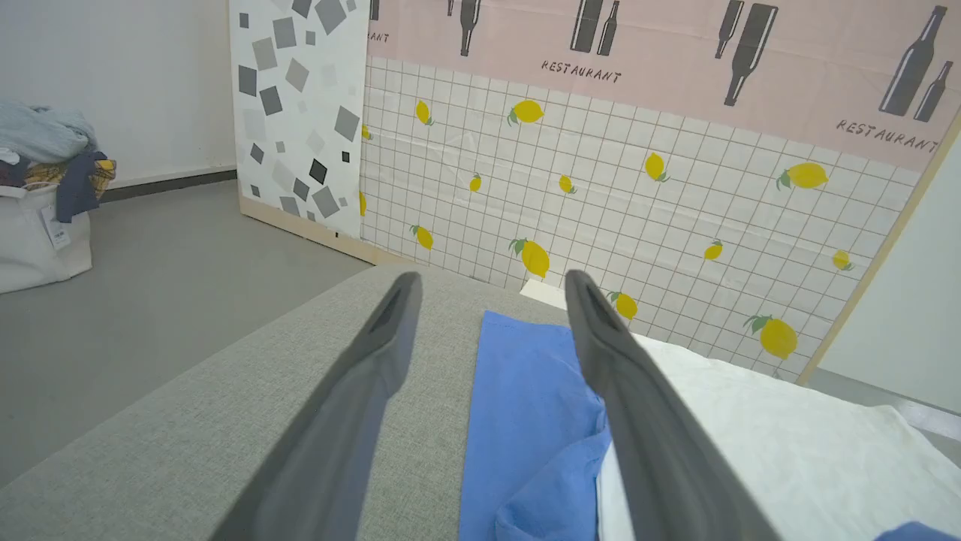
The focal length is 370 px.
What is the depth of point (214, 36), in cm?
146.9
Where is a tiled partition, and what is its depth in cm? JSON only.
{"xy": [638, 188], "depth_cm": 84.5}
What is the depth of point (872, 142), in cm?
65.6
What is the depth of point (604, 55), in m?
0.78
